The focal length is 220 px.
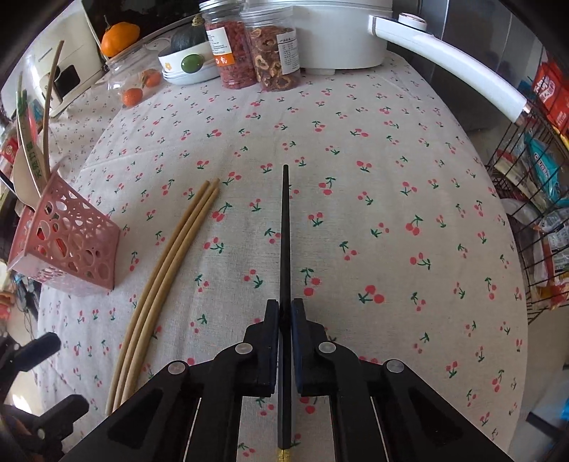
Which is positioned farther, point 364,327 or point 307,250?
point 307,250

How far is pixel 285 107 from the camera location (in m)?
0.208

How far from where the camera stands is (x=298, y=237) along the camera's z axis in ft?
0.496

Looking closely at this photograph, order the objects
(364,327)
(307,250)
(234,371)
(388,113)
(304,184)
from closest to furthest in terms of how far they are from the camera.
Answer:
1. (234,371)
2. (364,327)
3. (307,250)
4. (304,184)
5. (388,113)

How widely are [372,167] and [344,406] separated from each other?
6.89 inches

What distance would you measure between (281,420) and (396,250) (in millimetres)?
133

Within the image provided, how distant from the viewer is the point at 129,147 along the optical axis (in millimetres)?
220

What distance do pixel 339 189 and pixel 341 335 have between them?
10.7 cm

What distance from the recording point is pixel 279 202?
6.42 inches

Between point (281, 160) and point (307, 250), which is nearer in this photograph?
point (307, 250)

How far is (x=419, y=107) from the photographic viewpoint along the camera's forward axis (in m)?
0.198

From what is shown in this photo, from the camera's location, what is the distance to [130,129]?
23.9cm

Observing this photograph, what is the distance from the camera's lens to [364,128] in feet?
0.610

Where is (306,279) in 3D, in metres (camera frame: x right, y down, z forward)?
(0.013, 0.019, 0.140)

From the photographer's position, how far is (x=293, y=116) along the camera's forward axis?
0.200 m

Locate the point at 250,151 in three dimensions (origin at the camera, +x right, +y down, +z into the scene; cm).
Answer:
(-3.3, -9.2, 18.7)

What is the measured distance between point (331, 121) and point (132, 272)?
0.237 m

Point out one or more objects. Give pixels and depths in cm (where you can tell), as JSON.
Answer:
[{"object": "pink perforated holder", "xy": [67, 242]}, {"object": "black chopstick", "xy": [285, 231], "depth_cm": 14.6}]
